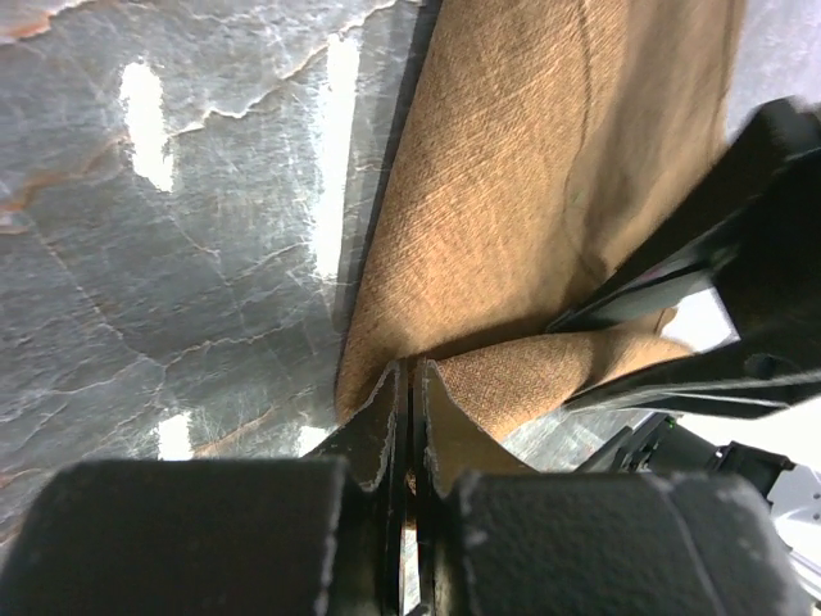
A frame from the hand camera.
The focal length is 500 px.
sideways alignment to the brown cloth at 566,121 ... Right: 5cm
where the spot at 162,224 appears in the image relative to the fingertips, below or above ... Above
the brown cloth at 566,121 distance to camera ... 16cm
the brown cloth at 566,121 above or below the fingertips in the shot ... Above
